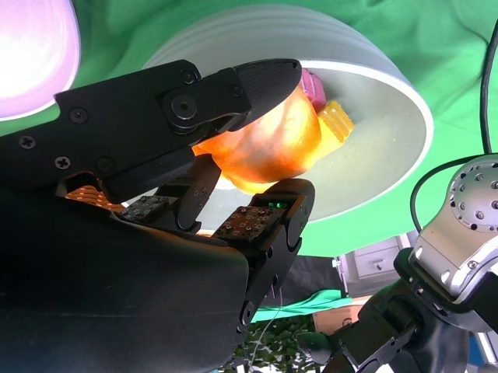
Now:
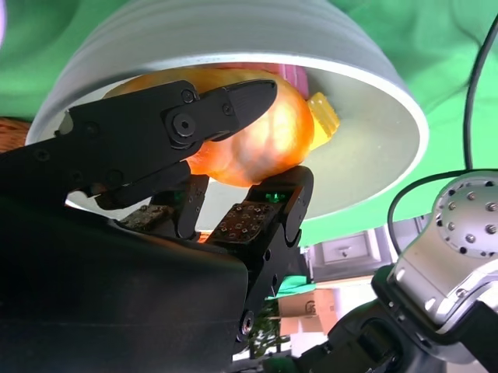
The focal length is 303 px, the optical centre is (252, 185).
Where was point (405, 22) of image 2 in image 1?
[408, 27]
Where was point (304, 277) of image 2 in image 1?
[338, 291]
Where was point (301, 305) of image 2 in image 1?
[338, 323]
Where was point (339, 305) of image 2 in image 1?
hidden
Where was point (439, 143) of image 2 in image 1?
[459, 138]
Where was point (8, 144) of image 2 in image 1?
hidden
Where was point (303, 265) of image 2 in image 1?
[336, 279]
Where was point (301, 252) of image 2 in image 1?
[333, 265]
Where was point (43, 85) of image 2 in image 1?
hidden
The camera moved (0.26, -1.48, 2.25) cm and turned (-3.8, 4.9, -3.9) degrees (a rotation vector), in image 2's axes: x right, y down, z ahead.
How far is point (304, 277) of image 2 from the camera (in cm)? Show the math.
In image 1: (338, 291)
Lens distortion: small
With the camera's turn undone = (338, 291) rotated by (3.8, -4.9, 3.9) degrees = (303, 272)
Shift in y = 272 - 277 = -5 px, too small to triangulate
Depth: about 128.8 cm
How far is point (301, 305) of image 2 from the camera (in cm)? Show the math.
In image 1: (338, 323)
Lens distortion: small
With the camera's turn undone = (338, 323) rotated by (3.8, -4.9, 3.9) degrees = (300, 301)
Shift in y = 301 - 305 = -4 px, too small to triangulate
Depth: about 232.9 cm
